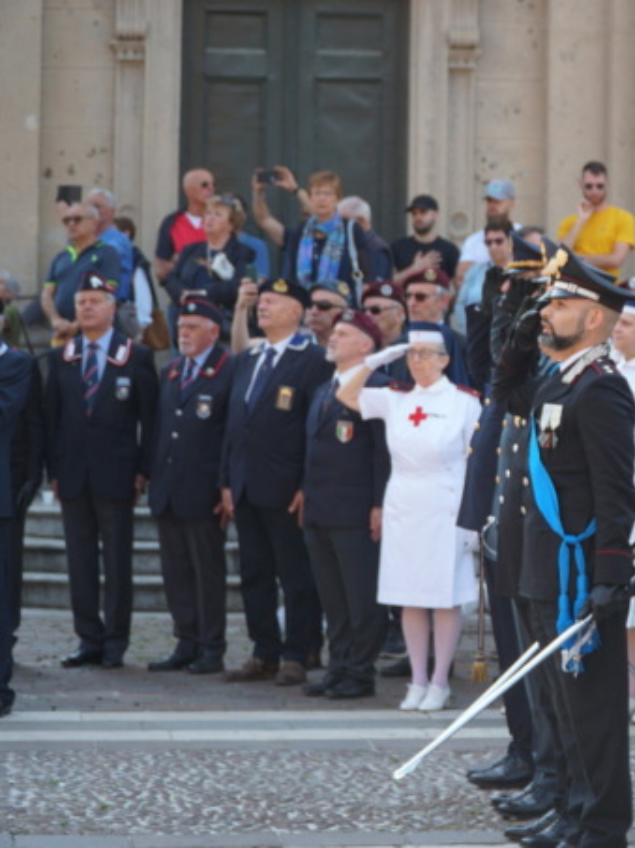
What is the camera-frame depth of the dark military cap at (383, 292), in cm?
1470.0
